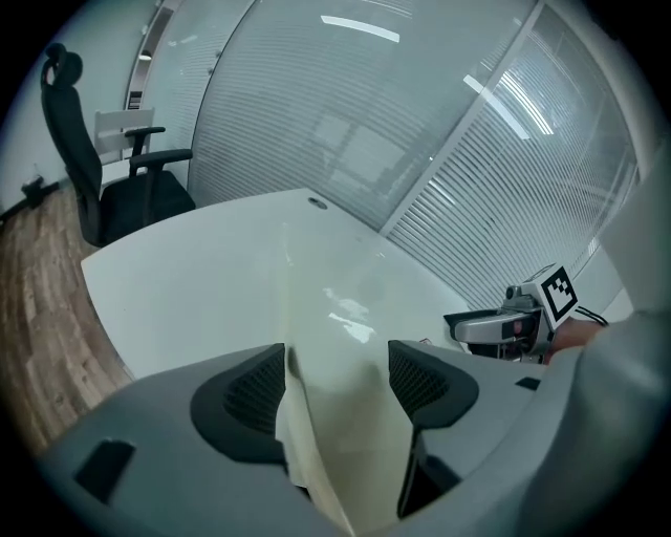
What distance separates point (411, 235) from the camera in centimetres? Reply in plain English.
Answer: 55.2 centimetres or so.
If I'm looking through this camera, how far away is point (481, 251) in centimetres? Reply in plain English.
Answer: The camera is 49.7 centimetres from point (481, 251).
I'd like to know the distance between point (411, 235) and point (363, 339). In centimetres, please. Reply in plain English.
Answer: It comes to 48.2 centimetres.
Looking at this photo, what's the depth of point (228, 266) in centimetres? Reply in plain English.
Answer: The camera is 17.0 centimetres from point (228, 266).
